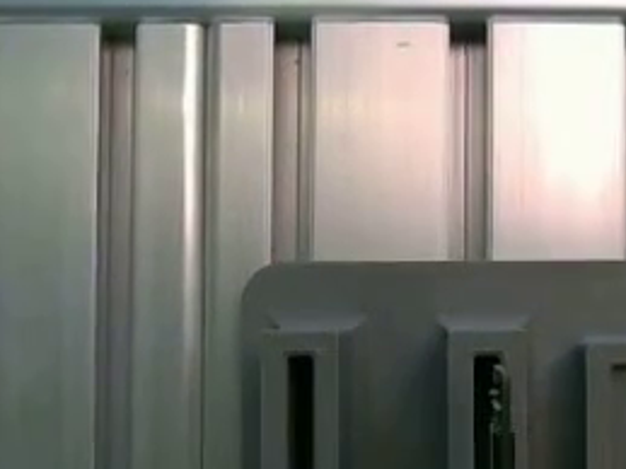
- distance between the point at x=25, y=226 and the point at x=525, y=450 (cm): 12.2
- the point at x=310, y=262 z distance from camera (cm): 21.1
- nearest to cam (the point at x=279, y=346|the point at x=25, y=226): point at x=279, y=346
